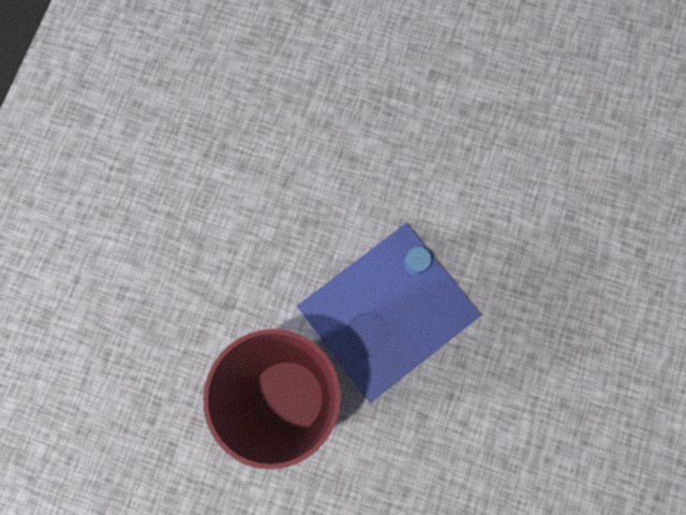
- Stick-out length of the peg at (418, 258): 19 millimetres
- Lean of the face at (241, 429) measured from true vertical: 7 deg
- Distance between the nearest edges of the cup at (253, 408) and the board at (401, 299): 17 millimetres
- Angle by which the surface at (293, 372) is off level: 0 deg
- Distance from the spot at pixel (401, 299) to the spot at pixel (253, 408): 140 millimetres
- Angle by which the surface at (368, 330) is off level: 0 deg
